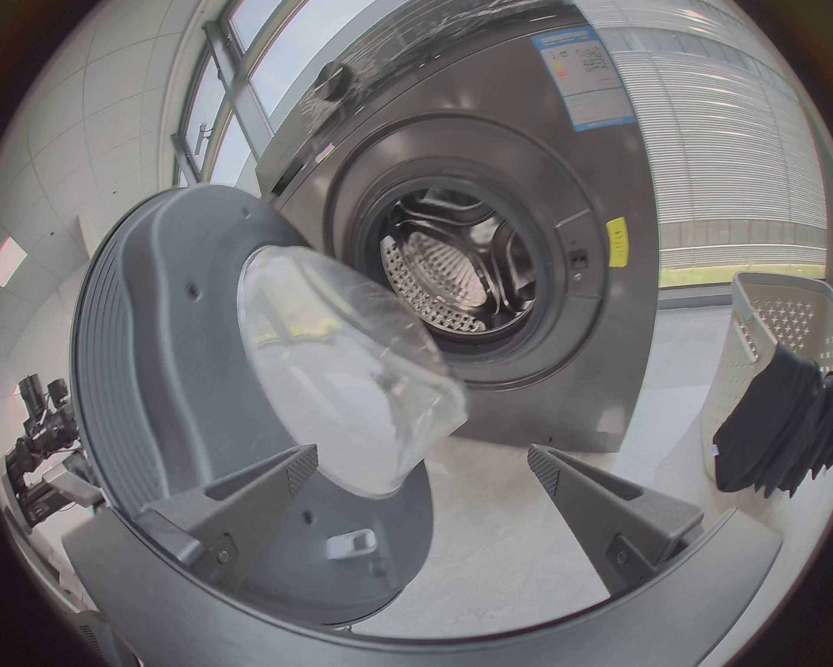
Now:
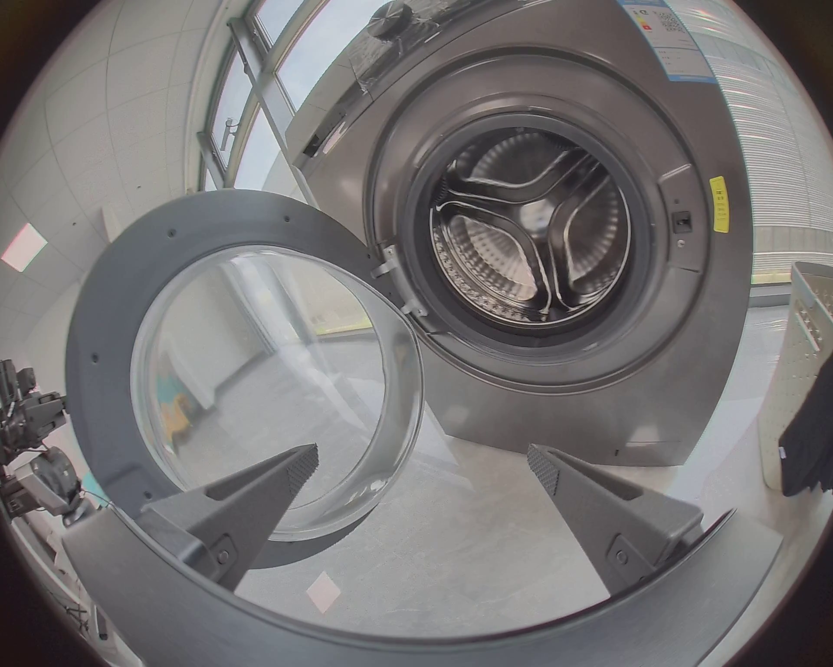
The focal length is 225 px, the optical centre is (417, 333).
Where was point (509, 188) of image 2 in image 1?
[457, 210]
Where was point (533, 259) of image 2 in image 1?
[481, 271]
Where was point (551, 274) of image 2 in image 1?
[498, 284]
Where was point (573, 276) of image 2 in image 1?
[517, 286]
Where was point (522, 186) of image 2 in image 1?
[468, 208]
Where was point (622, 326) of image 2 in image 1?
[532, 340]
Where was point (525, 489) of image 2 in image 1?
[477, 470]
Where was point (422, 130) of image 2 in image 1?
[364, 185]
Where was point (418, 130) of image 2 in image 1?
[361, 185]
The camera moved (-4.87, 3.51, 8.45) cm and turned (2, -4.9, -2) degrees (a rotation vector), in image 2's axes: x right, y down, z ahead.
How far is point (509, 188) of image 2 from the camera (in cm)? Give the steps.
Same point in image 1: (457, 210)
Lens distortion: too large to triangulate
Depth by eye ~ 42.6 cm
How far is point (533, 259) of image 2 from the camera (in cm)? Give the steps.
Same point in image 1: (481, 271)
Lens distortion: too large to triangulate
Depth by eye ~ 48.5 cm
